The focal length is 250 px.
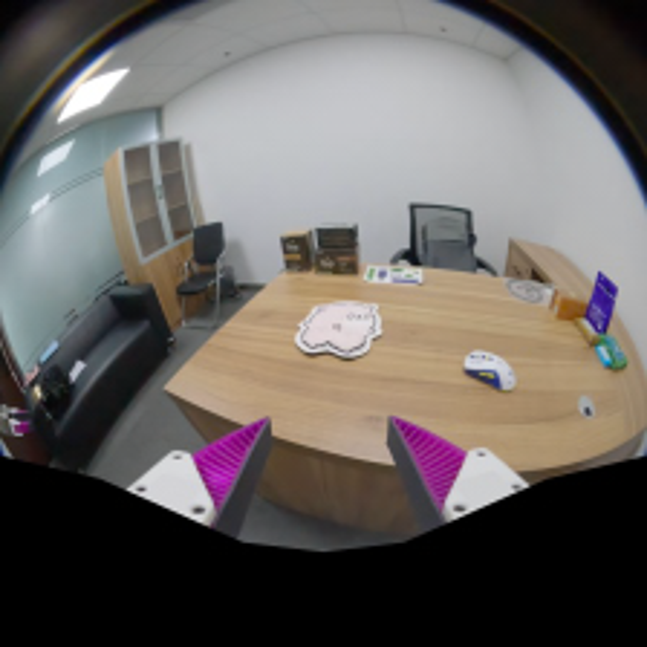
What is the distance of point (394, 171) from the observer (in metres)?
1.586

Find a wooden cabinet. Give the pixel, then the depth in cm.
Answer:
(160, 209), 174.2 cm

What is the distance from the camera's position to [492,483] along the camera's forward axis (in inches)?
2.47

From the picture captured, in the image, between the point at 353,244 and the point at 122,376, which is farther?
the point at 122,376

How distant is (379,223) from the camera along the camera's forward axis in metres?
1.858

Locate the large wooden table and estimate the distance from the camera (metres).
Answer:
(376,376), 0.464 metres

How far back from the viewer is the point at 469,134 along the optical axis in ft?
3.887

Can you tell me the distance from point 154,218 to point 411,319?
223.9cm

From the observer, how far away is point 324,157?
1.680 m

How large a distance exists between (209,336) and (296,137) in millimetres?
1805

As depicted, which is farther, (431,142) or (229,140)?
(229,140)

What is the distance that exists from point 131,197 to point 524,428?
2.546 metres

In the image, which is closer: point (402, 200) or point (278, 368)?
point (278, 368)

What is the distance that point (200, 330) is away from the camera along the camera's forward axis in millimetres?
2051

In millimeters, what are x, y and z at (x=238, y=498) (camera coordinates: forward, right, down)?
(82, -36, 73)

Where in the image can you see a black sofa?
(93,362)

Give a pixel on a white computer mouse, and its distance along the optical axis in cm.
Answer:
(492, 368), 39.1 cm

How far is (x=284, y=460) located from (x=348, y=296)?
1.608 ft

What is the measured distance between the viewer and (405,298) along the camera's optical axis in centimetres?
70.0

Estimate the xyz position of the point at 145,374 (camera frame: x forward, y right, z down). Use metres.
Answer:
(1.493, -1.314, 0.378)

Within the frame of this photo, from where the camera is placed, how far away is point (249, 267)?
2.493 meters
